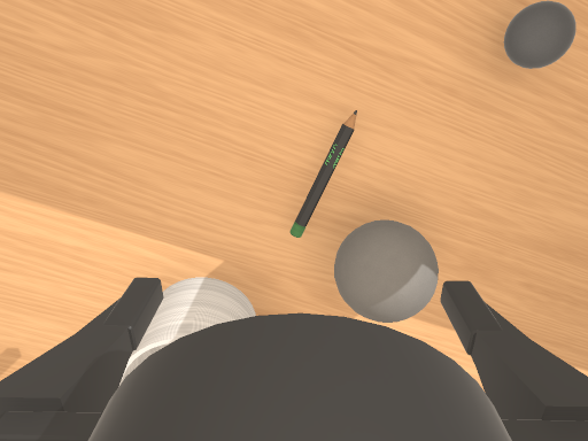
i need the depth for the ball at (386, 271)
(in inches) about 10.0 in
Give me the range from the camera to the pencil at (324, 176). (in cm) about 29.3 cm
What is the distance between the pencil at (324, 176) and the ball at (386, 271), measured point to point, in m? about 0.084 m
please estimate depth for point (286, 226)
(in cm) about 31.4 cm
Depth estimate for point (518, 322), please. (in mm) about 359 mm
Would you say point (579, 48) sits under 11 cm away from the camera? no
